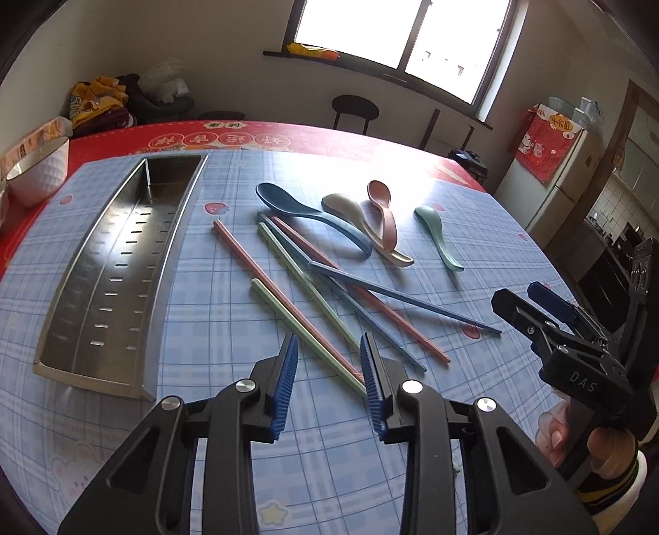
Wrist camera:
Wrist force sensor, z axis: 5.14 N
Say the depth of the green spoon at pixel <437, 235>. Roughly 316 mm
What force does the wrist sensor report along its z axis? The wrist sensor reports 5.14 N along its z axis.
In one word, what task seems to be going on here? Sorting
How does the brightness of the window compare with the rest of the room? The window is blown out to white, while the rest of the room is much dimmer.
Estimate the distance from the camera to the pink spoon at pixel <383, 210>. Roughly 291 mm
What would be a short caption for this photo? Grippers over colourful spoons and chopsticks
